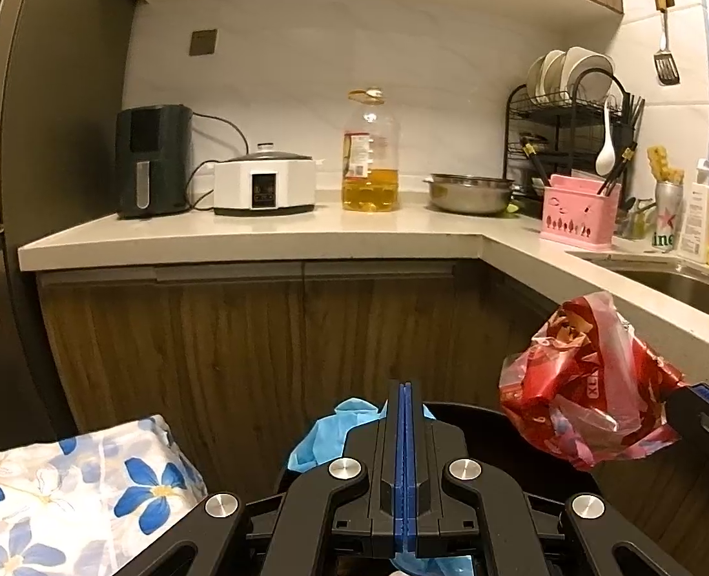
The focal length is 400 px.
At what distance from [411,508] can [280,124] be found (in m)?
1.236

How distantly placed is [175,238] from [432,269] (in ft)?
1.621

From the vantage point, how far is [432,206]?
48.66 inches

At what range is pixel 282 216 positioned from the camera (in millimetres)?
895

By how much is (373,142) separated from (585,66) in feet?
2.100

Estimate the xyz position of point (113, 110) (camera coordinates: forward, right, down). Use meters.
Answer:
(0.987, -0.787, -0.555)

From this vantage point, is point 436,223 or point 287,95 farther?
point 287,95

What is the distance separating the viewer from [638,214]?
0.844 m

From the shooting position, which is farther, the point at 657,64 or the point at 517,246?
the point at 657,64

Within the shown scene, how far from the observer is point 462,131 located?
123.0 centimetres

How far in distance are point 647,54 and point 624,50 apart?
0.111 m

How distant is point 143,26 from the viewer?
976 mm

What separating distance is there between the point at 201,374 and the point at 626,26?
60.10 inches

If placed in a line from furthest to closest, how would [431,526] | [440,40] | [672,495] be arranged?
1. [440,40]
2. [672,495]
3. [431,526]

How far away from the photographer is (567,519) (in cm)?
6.0

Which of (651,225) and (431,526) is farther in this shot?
(651,225)

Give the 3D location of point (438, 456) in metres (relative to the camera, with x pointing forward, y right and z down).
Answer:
(0.091, 0.020, 0.043)

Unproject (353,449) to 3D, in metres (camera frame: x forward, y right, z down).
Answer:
(0.096, -0.001, 0.042)

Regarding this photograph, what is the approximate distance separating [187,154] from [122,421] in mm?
728

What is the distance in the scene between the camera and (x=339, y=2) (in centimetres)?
104.8

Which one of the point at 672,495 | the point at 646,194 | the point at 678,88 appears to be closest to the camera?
the point at 672,495

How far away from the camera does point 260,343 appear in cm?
75.5

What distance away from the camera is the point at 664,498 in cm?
27.9
